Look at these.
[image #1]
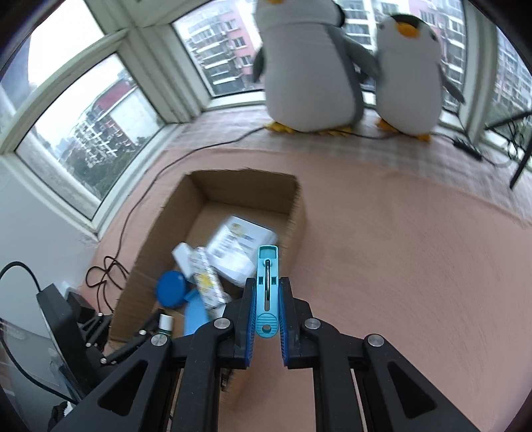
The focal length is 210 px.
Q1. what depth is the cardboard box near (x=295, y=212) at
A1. Roughly 18.0 centimeters.

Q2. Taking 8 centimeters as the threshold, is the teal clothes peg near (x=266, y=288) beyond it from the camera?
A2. Yes.

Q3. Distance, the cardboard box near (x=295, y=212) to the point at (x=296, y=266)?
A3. Roughly 6.9 centimeters.

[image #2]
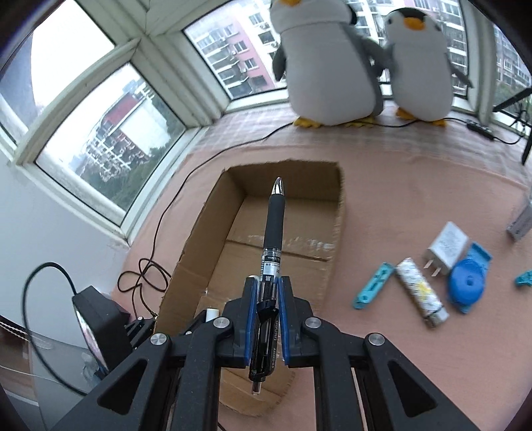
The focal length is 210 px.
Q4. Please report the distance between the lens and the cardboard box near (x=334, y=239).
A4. Roughly 16.6 centimeters.

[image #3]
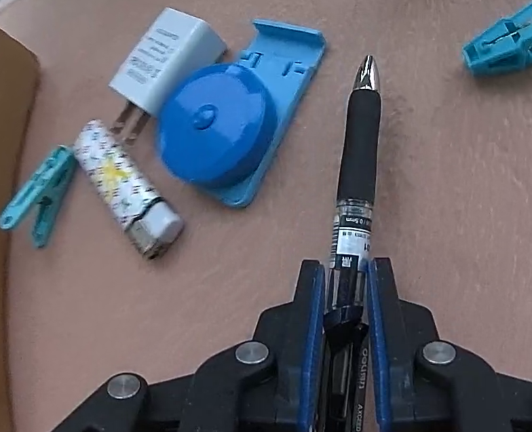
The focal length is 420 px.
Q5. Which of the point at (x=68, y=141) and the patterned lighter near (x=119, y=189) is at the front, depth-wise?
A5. The patterned lighter near (x=119, y=189).

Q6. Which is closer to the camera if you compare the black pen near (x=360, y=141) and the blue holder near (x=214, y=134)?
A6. The black pen.

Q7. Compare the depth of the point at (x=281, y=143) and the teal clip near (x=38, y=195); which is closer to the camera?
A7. The point at (x=281, y=143).

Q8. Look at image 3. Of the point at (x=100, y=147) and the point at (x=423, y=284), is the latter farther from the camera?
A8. No.

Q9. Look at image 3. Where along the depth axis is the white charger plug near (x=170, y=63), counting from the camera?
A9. Roughly 16.7 centimeters.

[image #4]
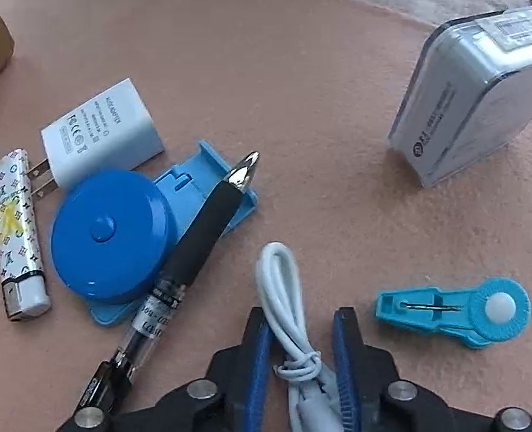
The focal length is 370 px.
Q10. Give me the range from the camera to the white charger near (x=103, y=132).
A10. Roughly 13.7 centimeters.

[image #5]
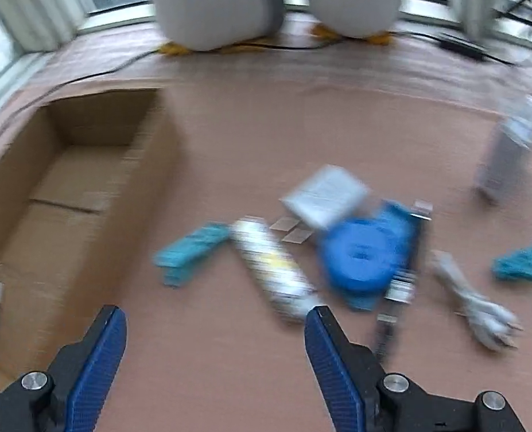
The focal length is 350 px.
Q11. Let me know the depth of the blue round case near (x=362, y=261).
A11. Roughly 20.9 centimeters.

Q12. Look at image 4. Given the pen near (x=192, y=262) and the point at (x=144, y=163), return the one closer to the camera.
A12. The pen near (x=192, y=262).

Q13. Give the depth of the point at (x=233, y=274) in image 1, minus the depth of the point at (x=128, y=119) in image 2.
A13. -19.6 centimeters.

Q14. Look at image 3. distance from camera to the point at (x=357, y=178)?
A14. Roughly 12.6 centimeters.

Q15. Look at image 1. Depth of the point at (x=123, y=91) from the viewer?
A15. Roughly 35.0 centimeters.

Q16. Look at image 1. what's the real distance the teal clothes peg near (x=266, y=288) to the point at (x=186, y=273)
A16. Roughly 14.0 centimeters.

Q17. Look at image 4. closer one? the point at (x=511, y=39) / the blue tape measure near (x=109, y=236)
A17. The point at (x=511, y=39).

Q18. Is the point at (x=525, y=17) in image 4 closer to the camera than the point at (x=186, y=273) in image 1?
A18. Yes.

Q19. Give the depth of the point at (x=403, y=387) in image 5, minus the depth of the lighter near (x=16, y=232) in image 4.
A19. -6.2 centimeters.

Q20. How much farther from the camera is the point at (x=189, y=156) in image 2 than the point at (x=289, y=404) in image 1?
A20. 34.4 centimeters.

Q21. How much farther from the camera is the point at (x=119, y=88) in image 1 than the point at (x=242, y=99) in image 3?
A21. 18.4 centimeters.

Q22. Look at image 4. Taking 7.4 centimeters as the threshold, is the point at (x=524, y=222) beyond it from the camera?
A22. Yes.

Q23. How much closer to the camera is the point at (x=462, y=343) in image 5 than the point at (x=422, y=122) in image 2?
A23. 6.9 centimeters.

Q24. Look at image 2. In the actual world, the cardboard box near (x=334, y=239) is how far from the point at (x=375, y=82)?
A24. Roughly 28.9 centimeters.

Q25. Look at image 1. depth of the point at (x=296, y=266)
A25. Roughly 22.1 centimeters.

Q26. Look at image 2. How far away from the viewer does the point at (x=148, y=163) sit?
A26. Roughly 47.6 centimeters.

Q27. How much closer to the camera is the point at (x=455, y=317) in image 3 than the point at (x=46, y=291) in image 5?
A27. 12.0 centimeters.

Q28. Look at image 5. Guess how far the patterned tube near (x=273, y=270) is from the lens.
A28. Roughly 22.4 centimeters.

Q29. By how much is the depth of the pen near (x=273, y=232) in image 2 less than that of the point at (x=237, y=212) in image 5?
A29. 13.5 centimeters.

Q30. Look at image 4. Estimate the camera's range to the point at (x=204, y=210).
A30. Roughly 12.8 centimeters.

